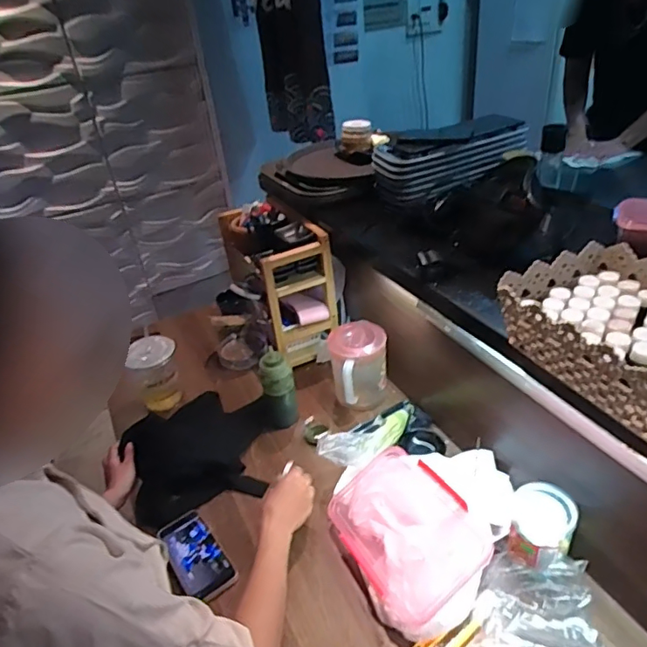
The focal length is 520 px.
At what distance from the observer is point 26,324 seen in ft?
2.528

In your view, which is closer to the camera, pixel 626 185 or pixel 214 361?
pixel 214 361

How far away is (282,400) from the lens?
105.3cm

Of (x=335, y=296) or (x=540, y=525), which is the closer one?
(x=540, y=525)

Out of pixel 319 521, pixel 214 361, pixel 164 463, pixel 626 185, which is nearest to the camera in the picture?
pixel 319 521

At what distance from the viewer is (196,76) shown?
234.3 cm

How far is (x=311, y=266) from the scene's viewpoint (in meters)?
1.163

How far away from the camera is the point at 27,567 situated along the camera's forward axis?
0.414 m

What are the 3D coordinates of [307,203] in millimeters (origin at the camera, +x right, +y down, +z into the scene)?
(-38, -289, 1240)

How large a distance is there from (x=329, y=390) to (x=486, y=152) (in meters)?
0.624

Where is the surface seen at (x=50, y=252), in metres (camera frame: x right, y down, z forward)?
(-0.387, -0.100, 0.731)

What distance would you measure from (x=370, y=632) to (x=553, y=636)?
24.5 centimetres

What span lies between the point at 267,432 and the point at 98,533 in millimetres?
595

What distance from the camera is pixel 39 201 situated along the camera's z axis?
7.378 feet

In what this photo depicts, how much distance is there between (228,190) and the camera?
263.1 centimetres

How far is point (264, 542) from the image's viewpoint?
70.9cm

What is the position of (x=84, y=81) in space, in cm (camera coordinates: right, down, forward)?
(-105.9, -107.0, 228.2)

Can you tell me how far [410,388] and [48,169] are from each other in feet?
6.396

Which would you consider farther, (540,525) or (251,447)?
(251,447)

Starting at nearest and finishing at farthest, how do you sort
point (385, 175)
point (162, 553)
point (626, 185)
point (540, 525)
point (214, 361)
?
1. point (162, 553)
2. point (540, 525)
3. point (385, 175)
4. point (214, 361)
5. point (626, 185)

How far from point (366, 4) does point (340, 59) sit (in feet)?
0.908

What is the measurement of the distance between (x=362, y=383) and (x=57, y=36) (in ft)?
7.419

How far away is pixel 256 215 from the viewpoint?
4.195 feet
